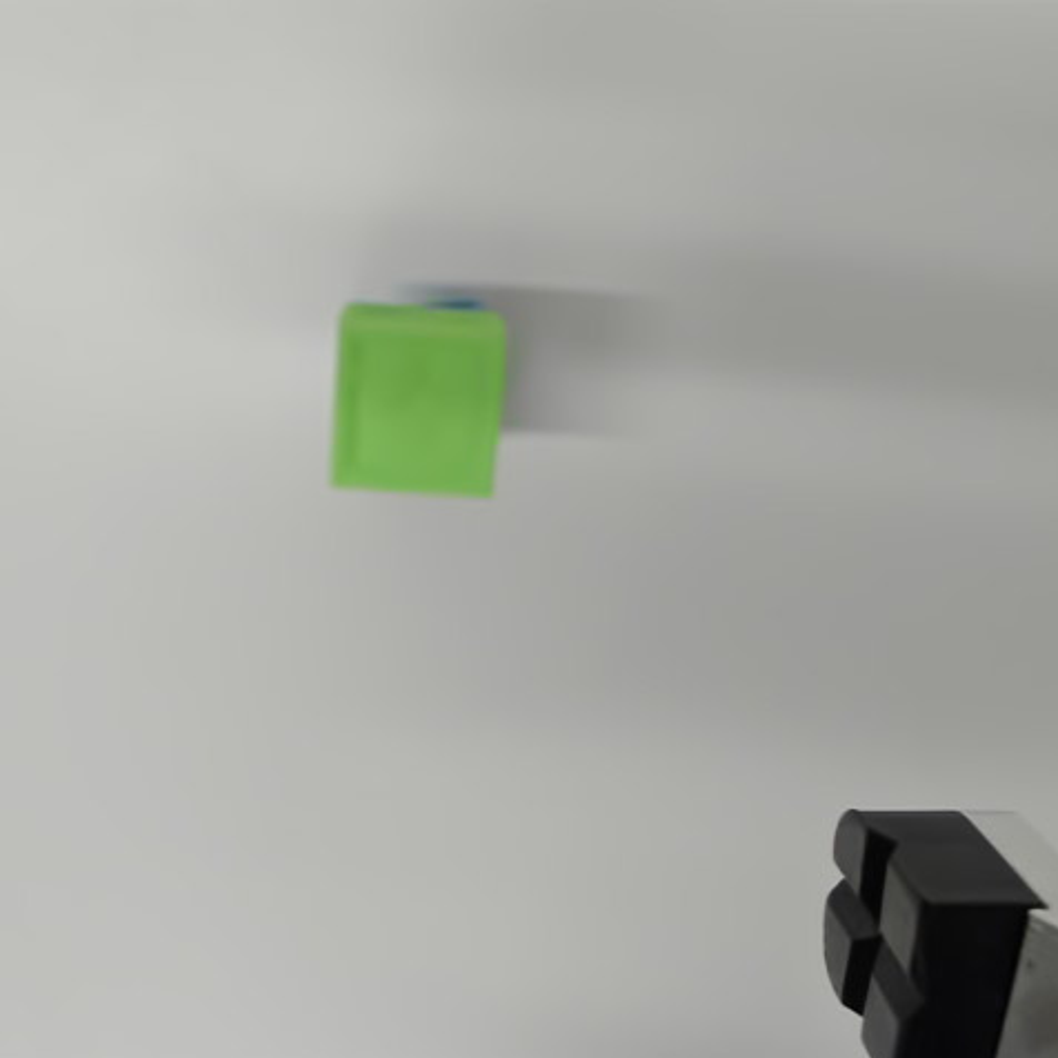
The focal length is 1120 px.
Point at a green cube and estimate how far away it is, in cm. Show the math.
Position in the image: (418, 367)
Edges: (336, 394), (500, 404)
Size in pixels = sqrt((500 - 336)^2 + (404 - 394)^2) = 164 px
Physical size: about 5.3 cm
Depth = focal length * physical size / size in pixels = 1120 * 5.3 / 164 = 36.2 cm
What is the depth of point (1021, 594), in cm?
48.3
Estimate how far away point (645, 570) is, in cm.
48.4
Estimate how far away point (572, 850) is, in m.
0.525
